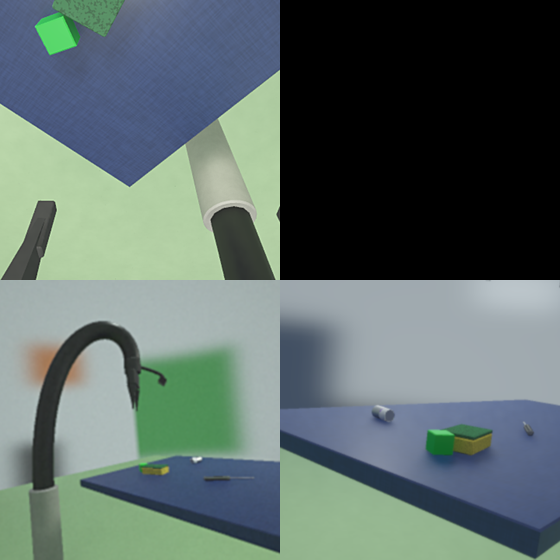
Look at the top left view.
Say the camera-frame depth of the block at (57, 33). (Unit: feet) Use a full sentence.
The distance between the lens and the block at (57, 33) is 1.0 ft.

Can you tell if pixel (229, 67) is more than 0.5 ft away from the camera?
Yes

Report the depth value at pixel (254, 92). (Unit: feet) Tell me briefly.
From the lens, pixel (254, 92) is about 4.4 ft away.

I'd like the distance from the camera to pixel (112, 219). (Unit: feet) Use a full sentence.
The estimated depth of pixel (112, 219) from the camera is 6.0 ft.

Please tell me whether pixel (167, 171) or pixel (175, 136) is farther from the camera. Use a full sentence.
Between pixel (167, 171) and pixel (175, 136), the object deeper in the scene is pixel (167, 171).

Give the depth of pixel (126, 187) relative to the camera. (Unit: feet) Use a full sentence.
From where the picture was taken, pixel (126, 187) is about 5.5 ft away.

